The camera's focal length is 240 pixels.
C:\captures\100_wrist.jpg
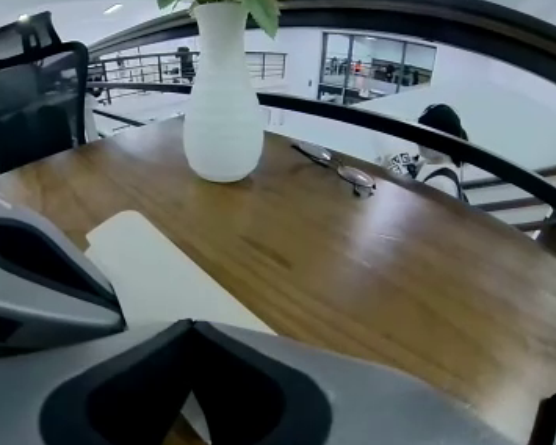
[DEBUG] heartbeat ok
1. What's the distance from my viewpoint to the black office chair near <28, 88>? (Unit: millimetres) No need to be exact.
454
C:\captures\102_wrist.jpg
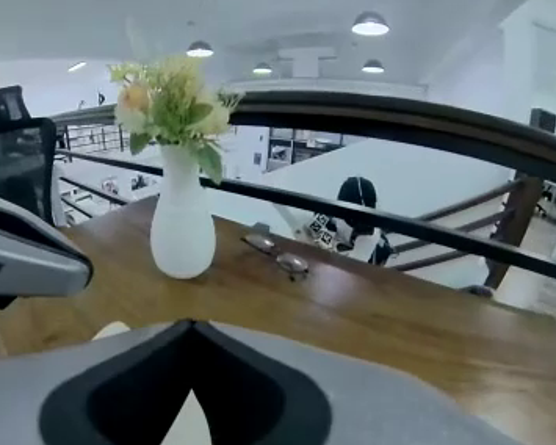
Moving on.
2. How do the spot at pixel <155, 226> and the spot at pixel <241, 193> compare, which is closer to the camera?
spot at pixel <155, 226>
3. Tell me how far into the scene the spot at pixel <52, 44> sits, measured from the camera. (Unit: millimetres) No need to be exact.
2120
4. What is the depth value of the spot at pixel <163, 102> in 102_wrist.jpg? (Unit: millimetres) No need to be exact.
203
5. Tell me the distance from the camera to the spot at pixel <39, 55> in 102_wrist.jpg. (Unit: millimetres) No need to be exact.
2121
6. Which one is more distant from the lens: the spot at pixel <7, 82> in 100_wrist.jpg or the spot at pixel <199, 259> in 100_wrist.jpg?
spot at pixel <7, 82> in 100_wrist.jpg
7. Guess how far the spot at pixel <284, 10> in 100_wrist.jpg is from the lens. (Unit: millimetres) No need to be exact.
377
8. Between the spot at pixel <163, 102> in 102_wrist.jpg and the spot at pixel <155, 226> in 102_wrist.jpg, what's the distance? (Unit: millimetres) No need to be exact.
174
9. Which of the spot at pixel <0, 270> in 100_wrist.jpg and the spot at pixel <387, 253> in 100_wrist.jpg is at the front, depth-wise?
spot at pixel <0, 270> in 100_wrist.jpg
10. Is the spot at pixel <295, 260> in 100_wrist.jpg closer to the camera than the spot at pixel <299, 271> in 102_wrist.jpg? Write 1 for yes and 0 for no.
1
